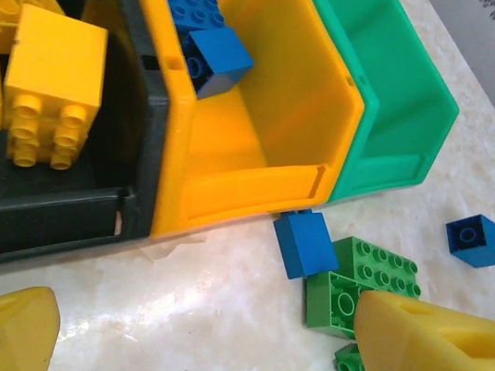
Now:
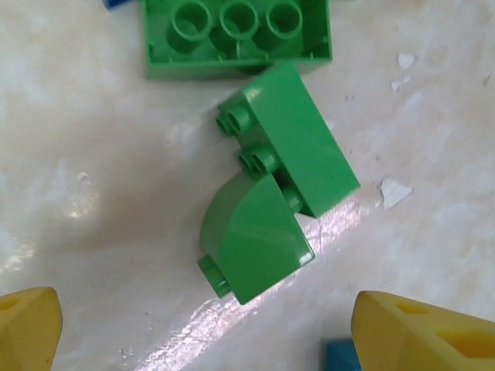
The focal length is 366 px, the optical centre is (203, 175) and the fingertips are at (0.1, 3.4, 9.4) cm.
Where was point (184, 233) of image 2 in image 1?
out of view
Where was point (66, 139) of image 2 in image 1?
[258, 352]
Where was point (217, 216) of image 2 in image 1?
out of view
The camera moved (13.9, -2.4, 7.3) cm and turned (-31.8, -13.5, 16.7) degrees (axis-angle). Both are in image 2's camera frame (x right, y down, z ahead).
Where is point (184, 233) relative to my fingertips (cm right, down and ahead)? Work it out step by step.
Match in image 1: out of view, so can't triangulate
Estimated depth ≈ 14.0 cm
Right of the camera = (x − centre x) × depth / focal length = (184 − 203) × 14.0 / 366 = -0.7 cm
Down from the camera = (y − centre y) × depth / focal length = (233 − 175) × 14.0 / 366 = 2.2 cm
Offset = (right, down, depth) − fingertips = (-0.7, 2.2, 14.0) − (0.1, 3.4, 9.4) = (-0.8, -1.2, 4.6) cm
Between the fingers? no
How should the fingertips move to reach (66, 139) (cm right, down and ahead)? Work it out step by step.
Match in image 1: (258, 352)
Lens distortion: small
Without the rotation = (258, 352) rotated by (31.8, 13.5, -16.7) degrees = (363, 108)
Shift in x = 363 − 66 = 297 px
Pixels from centre = 363 − 203 = 160 px
Depth = (focal length × move right − pixels from centre × move ahead) / shift = (366 × 13.9 − 160 × 7.3) / 297 = (5087.4 − 1168) / 297 = 3919.4 / 297 = 13.2 cm
Right of the camera = (x − centre x) × depth / focal length = (66 − 203) × 13.2 / 366 = -4.9 cm
Down from the camera = (y − centre y) × depth / focal length = (139 − 175) × 13.2 / 366 = -1.3 cm
Offset = (right, down, depth) − fingertips = (-4.9, -1.3, 13.2) − (0.1, 3.4, 9.4) = (-5.0, -4.7, 3.8) cm
Between the fingers? no
